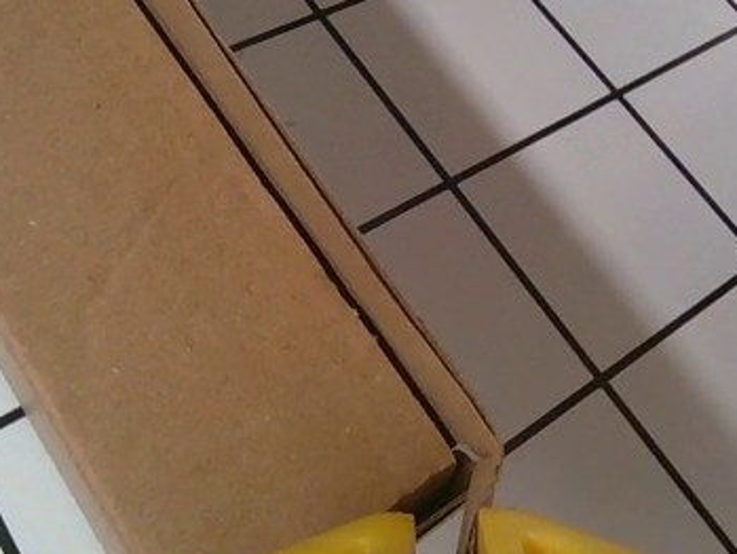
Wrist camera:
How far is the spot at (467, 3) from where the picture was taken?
38.8 cm.
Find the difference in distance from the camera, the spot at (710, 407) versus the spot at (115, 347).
18.7 cm.
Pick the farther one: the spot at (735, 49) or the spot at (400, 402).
The spot at (735, 49).
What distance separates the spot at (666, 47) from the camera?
39.6 cm.
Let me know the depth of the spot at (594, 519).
29.4 cm.
